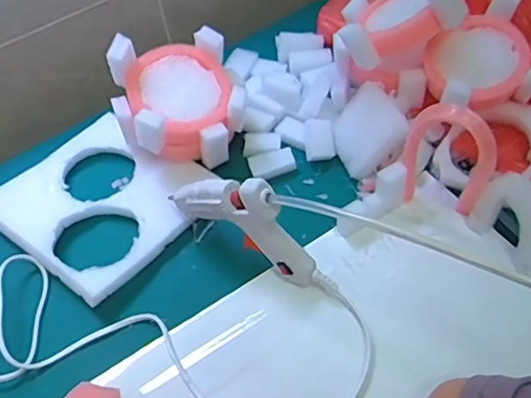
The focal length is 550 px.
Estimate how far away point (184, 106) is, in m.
0.52
